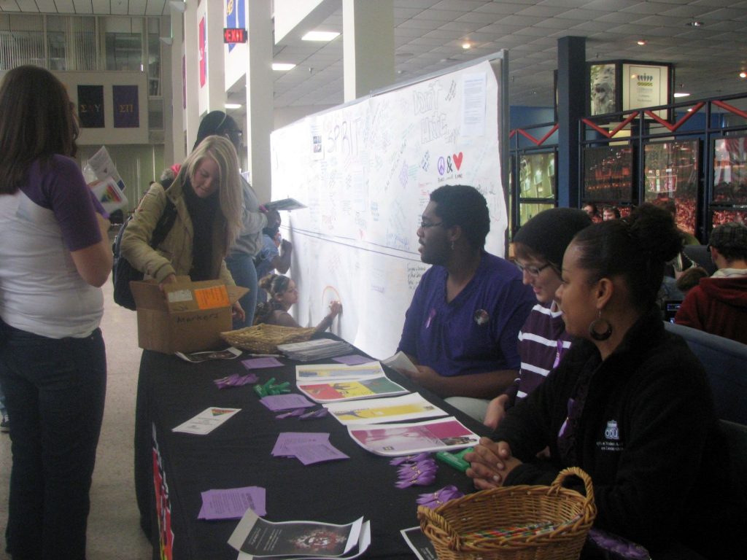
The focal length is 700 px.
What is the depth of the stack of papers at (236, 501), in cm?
121.0
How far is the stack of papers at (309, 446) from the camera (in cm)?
147.5
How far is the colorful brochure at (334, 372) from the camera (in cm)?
212.1
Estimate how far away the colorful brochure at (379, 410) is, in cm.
172.0
